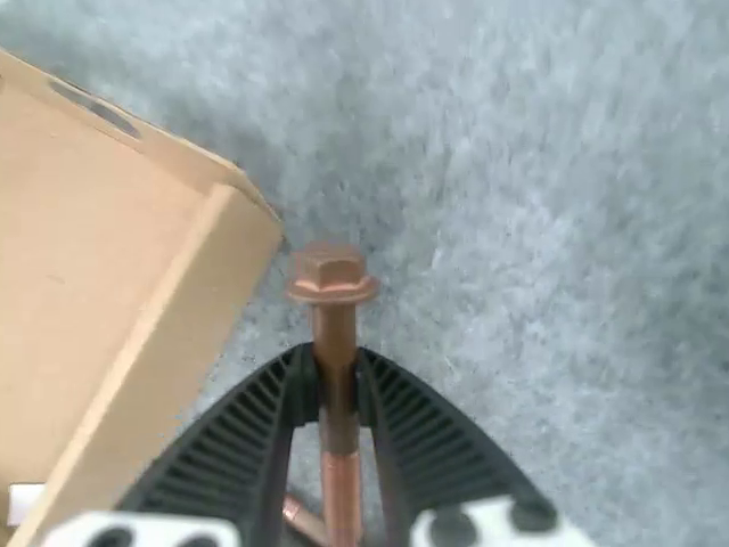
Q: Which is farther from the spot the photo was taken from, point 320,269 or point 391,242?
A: point 391,242
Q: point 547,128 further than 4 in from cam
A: yep
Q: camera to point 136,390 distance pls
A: around 7.0 in
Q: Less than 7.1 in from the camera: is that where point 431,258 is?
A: nope
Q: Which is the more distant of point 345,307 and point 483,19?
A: point 483,19
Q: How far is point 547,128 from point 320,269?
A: around 6.4 in
